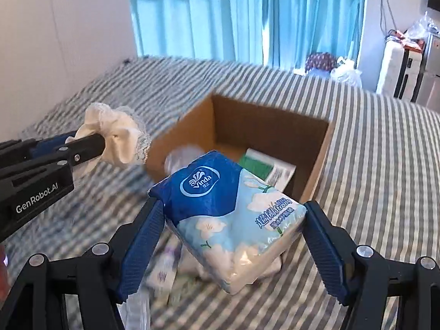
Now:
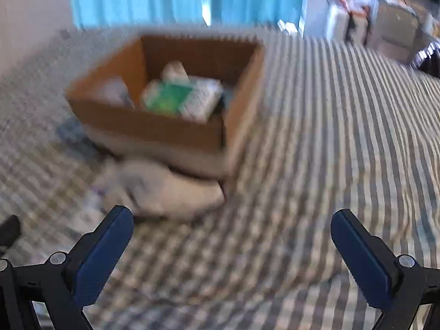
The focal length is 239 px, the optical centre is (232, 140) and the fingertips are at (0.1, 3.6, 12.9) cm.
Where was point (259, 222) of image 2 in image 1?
[307, 290]
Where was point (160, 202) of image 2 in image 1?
[230, 269]
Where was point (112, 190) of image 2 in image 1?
[185, 252]
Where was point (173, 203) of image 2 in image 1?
[240, 268]
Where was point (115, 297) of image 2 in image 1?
out of view
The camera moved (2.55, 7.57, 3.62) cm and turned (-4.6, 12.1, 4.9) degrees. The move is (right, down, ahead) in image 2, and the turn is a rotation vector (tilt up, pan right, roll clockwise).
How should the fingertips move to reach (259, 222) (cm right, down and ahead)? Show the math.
Match in image 1: (307, 290)
Lens distortion: too large to triangulate
Estimated depth: about 24.8 cm
Right of the camera: about 3.0 cm
Down from the camera: about 9.0 cm
Offset = (right, down, depth) - fingertips = (3.0, 9.0, 24.8) - (0.1, 3.6, 12.9) = (2.9, 5.4, 11.9) cm
Is that point where the fingertips would close? no
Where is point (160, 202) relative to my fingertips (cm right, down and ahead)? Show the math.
Match in image 1: (230, 269)
Lens distortion: too large to triangulate
Estimated depth: about 22.5 cm
Right of the camera: about -7.2 cm
Down from the camera: about 6.1 cm
Offset = (right, down, depth) - fingertips = (-7.2, 6.1, 22.5) - (0.1, 3.6, 12.9) = (-7.3, 2.5, 9.6) cm
Is that point where the fingertips would close? no
